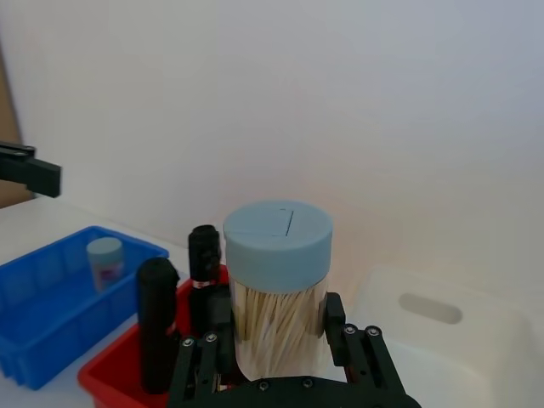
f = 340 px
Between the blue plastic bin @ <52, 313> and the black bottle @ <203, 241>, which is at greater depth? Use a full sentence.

Of the blue plastic bin @ <52, 313> and the black bottle @ <203, 241>, the more remote from the camera is the blue plastic bin.

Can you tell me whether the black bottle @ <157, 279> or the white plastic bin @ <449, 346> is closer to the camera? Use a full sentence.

Of the white plastic bin @ <449, 346> and the black bottle @ <157, 279>, the one nearer the lens is the black bottle.

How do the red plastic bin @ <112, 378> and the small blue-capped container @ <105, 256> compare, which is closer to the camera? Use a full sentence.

The red plastic bin @ <112, 378> and the small blue-capped container @ <105, 256> differ in depth, and the closer of them is the red plastic bin.

